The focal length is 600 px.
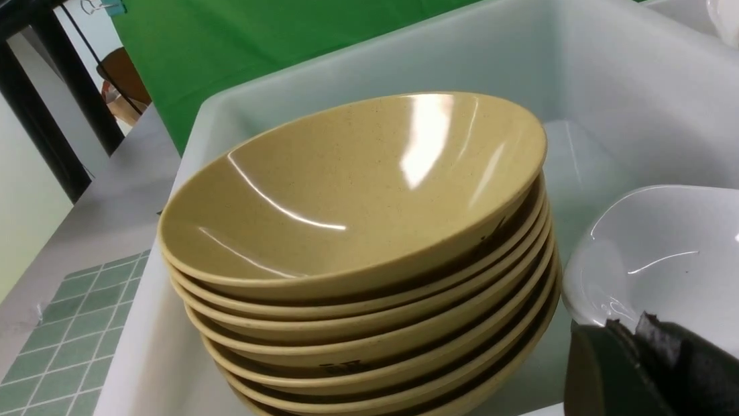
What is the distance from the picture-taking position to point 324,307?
0.264 metres

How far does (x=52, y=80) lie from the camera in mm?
1077

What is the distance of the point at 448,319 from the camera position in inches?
10.55

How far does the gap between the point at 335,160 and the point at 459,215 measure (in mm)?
103

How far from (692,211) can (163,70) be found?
53.8cm

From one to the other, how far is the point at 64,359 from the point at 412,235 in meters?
0.382

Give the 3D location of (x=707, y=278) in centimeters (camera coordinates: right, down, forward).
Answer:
(17.5, 3.6, 30.8)

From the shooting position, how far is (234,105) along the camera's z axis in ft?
2.015

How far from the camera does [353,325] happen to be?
262 millimetres

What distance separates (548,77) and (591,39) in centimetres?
8.1

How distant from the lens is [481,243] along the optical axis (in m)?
0.271

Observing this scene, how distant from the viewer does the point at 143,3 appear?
2.047 ft

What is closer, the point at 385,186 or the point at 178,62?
the point at 385,186

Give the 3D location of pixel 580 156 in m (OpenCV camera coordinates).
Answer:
(0.206, -0.050, 0.586)

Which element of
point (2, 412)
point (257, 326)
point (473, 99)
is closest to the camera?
point (257, 326)

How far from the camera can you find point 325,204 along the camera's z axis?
42.5cm

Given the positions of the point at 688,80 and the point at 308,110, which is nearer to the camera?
the point at 688,80

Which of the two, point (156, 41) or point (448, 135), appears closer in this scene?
point (448, 135)

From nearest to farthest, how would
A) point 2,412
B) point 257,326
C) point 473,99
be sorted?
point 257,326
point 473,99
point 2,412

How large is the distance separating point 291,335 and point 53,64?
999mm

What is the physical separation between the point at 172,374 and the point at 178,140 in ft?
1.396

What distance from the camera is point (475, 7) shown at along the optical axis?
0.598 m

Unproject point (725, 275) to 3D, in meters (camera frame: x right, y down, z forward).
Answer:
(0.183, 0.035, 0.305)
